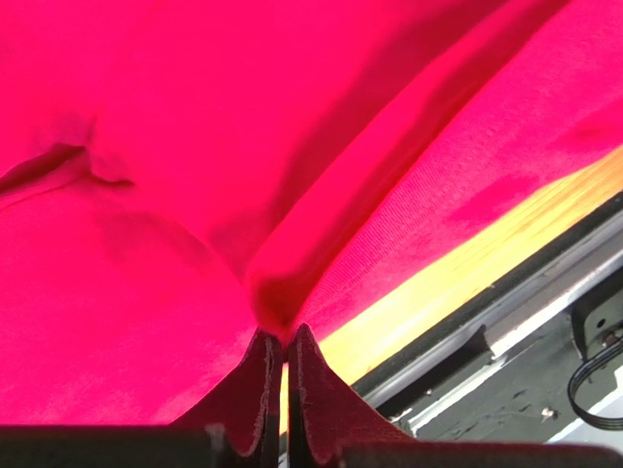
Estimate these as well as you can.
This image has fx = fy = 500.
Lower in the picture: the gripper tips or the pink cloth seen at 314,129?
the gripper tips
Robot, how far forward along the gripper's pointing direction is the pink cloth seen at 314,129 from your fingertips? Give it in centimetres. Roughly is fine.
roughly 4 cm
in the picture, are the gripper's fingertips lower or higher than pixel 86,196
lower
